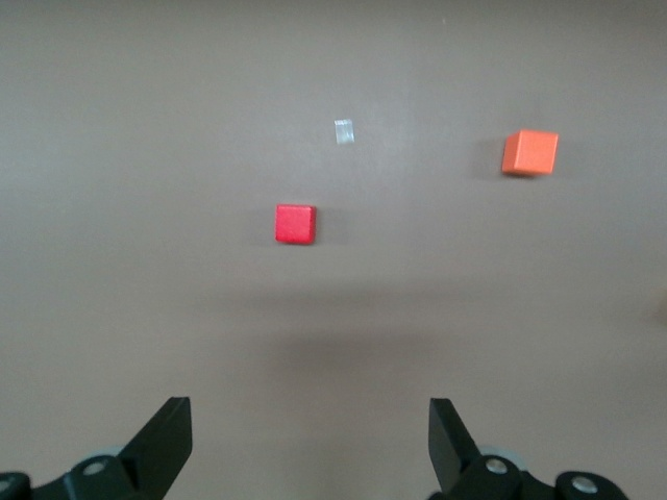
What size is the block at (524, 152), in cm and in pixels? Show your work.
Real size ~ 6.1 cm
Edges: (504, 150), (554, 155)
Size in pixels = sqrt((554 - 504)**2 + (155 - 150)**2) = 50 px
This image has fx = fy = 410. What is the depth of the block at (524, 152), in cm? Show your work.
Distance from the camera = focal length * real size / size in pixels = 410 * 6.1 / 50 = 50.0 cm
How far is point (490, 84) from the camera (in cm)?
54.4
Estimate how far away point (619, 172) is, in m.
0.554
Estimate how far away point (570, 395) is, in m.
0.602
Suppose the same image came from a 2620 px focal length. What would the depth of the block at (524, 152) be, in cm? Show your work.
Distance from the camera = focal length * real size / size in pixels = 2620 * 6.1 / 50 = 319.6 cm
